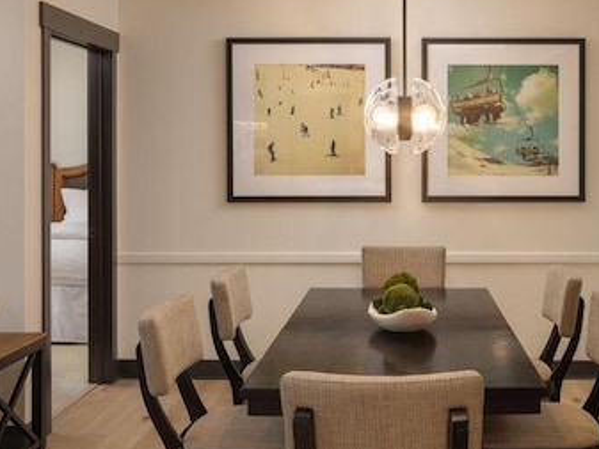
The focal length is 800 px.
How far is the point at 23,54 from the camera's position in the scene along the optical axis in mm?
3897

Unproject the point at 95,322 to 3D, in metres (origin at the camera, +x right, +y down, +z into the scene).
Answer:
(-1.23, 0.59, 5.07)

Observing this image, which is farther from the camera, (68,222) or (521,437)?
(68,222)

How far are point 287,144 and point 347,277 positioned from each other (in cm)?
90

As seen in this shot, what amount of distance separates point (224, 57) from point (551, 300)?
8.40 feet

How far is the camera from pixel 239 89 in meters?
4.99

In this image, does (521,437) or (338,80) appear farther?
(338,80)

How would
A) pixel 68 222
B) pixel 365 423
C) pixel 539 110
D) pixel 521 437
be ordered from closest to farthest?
pixel 365 423, pixel 521 437, pixel 539 110, pixel 68 222

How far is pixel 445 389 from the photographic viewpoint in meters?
1.76

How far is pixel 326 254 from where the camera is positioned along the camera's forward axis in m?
4.99

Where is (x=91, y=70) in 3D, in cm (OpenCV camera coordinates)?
(-124, -94, 503)

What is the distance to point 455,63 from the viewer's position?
484 cm

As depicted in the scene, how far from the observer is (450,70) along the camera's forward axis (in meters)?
4.86

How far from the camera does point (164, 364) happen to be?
2.58 metres

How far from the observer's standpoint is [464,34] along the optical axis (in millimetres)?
4852

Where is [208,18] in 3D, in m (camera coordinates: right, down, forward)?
(-0.55, -1.27, 5.03)

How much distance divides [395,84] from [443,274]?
49.5 inches

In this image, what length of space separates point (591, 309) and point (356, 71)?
2.46 m

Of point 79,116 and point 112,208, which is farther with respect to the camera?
point 79,116

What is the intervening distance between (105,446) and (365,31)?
2.76 metres

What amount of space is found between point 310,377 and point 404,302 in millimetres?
1100

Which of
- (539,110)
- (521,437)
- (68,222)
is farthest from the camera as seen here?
(68,222)

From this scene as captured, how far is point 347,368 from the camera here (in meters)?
2.43
